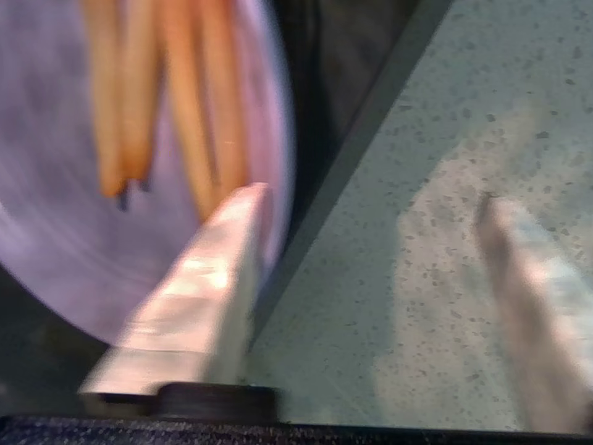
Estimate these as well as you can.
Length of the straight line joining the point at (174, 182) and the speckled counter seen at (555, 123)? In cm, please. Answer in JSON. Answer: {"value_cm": 14.0}
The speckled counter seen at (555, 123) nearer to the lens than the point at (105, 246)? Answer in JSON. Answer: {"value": true}
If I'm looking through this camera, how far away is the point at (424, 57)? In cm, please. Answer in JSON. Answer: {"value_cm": 14.7}
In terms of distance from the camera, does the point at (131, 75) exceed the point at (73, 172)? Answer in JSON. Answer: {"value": false}
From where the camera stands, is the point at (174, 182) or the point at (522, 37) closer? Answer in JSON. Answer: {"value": "point at (522, 37)"}
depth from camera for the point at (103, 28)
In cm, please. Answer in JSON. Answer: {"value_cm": 13.9}
